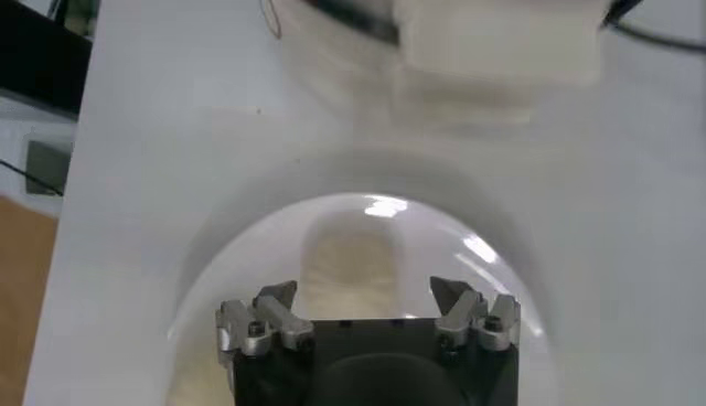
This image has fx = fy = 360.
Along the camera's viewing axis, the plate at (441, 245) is twelve inches out.
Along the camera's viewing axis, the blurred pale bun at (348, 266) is twelve inches out.
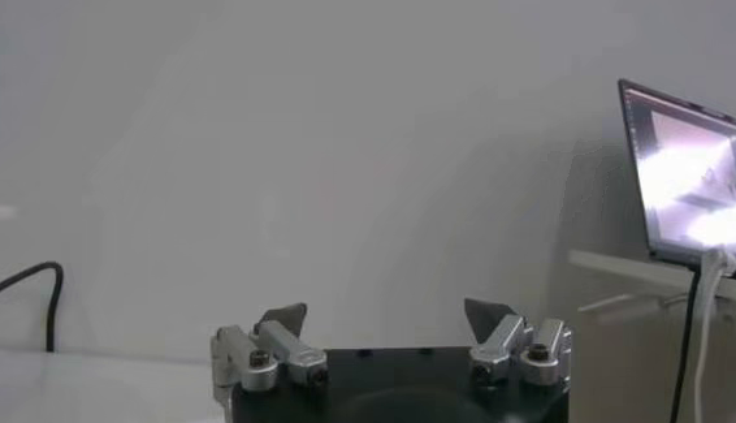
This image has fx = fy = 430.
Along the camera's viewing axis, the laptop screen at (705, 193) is twenty-three inches out.
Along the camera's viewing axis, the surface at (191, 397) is eighteen inches out.
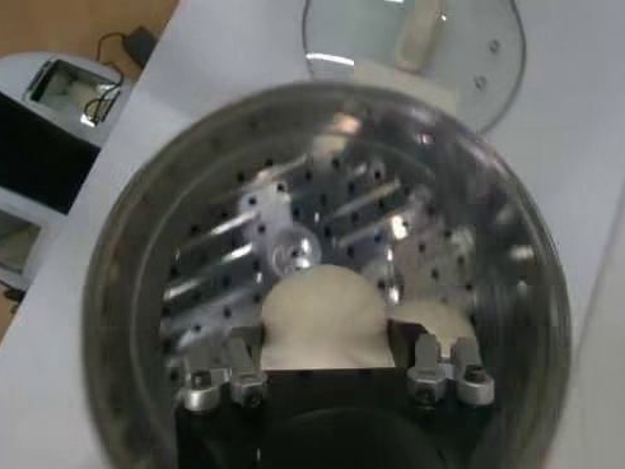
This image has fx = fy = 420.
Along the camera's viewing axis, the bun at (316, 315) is nine inches out.
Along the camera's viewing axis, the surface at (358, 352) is nine inches out.
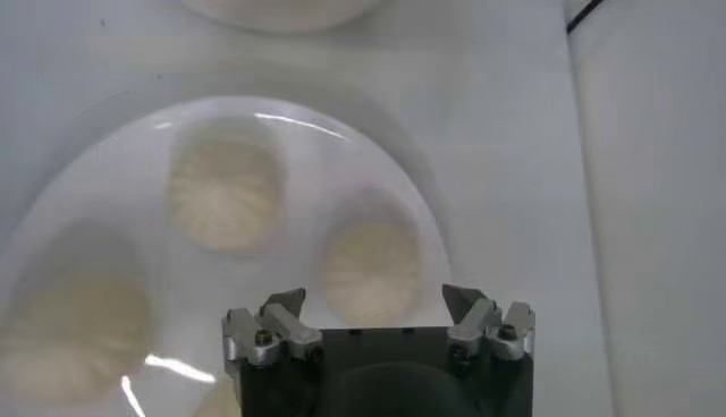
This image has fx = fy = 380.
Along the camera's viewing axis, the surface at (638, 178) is thirteen inches out.
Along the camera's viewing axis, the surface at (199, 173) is eleven inches out.
